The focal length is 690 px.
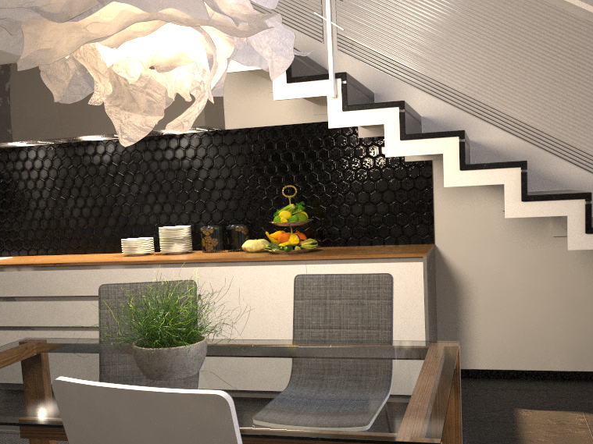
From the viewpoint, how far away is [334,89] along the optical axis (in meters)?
3.64

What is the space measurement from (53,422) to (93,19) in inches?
42.2

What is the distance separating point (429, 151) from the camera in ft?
11.7

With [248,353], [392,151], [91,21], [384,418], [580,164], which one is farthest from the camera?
[392,151]

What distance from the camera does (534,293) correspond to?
432 cm

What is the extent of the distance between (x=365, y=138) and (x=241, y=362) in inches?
100

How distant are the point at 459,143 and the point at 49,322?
288 centimetres

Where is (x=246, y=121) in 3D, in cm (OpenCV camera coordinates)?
(-34, -68, 476)

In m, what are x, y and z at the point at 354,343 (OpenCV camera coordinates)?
(0.21, 0.44, 2.47)

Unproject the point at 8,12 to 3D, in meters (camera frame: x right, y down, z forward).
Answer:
(-0.73, -0.53, 1.81)

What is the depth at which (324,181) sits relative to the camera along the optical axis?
4618 mm

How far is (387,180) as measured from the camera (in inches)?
178

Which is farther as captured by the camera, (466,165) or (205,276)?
(205,276)

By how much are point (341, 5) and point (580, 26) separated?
1145 millimetres

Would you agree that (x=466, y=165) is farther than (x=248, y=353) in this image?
Yes

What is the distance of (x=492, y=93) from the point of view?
3.42 metres

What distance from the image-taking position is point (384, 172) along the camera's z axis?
451cm

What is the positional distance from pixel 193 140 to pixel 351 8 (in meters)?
1.69

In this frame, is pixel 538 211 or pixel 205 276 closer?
pixel 538 211

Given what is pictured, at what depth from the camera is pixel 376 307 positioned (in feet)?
9.26

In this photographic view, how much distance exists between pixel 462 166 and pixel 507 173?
22 cm

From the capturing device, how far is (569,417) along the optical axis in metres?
3.62

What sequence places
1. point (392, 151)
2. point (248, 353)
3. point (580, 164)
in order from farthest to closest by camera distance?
point (392, 151)
point (580, 164)
point (248, 353)
